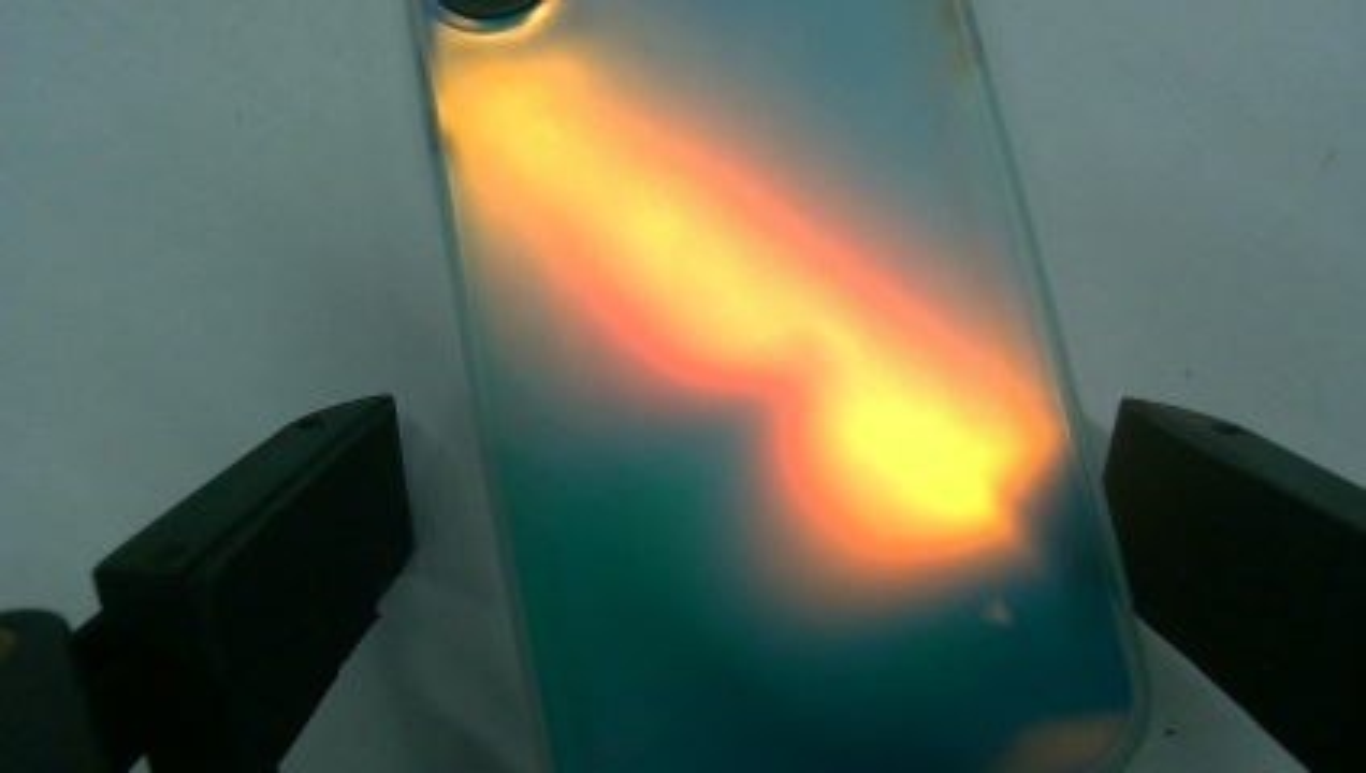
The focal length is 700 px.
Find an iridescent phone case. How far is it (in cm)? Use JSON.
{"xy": [800, 507], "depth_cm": 8.5}
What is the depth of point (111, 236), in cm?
10.2
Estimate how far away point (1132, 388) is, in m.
0.096
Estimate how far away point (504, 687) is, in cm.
9.1
